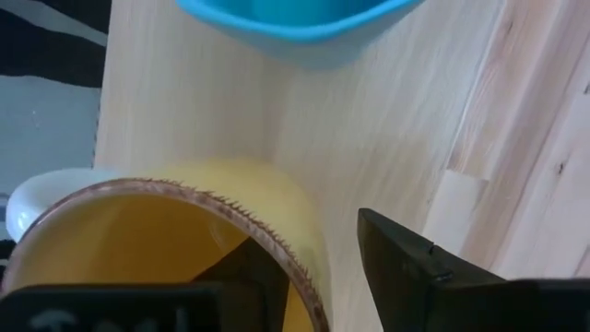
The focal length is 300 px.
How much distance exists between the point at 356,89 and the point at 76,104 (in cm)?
116.6

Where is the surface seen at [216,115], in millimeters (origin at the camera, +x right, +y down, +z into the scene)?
(-47, -31, 177)

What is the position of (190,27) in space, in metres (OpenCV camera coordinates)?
(-0.060, -0.080, 0.169)

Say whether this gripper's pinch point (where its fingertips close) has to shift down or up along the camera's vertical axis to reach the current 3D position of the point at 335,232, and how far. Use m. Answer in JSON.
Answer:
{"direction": "down", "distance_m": 0.022}

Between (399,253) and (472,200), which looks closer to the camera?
(399,253)

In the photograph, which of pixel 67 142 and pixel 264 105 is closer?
pixel 264 105

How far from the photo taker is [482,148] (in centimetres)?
29.4

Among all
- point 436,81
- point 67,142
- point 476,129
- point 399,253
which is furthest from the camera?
point 67,142

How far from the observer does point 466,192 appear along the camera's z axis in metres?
0.303

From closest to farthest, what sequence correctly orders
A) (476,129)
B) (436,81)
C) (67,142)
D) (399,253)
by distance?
(399,253)
(436,81)
(476,129)
(67,142)

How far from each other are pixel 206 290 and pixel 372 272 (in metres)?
0.067

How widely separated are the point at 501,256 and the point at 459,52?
25.0 cm

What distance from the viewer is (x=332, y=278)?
0.616 ft

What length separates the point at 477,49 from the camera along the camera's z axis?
162 mm

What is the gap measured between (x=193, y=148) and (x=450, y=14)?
0.538 ft

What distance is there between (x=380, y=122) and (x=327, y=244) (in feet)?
0.264

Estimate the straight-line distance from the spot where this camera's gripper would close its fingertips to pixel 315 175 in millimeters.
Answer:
71

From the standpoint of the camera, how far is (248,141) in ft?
0.585

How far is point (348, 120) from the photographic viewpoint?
173 mm

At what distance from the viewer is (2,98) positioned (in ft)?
3.405

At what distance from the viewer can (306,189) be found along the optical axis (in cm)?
18.0

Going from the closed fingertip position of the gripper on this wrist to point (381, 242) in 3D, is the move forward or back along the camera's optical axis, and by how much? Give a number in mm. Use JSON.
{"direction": "back", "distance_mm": 27}

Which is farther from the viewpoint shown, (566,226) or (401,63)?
(566,226)

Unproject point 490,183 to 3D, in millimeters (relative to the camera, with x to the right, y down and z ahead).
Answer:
(197, 16, 299)

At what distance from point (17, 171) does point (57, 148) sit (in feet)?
0.691

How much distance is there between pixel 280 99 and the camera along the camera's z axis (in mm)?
173

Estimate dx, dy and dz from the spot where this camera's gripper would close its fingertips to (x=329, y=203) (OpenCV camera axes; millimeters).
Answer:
(10, 3, 72)
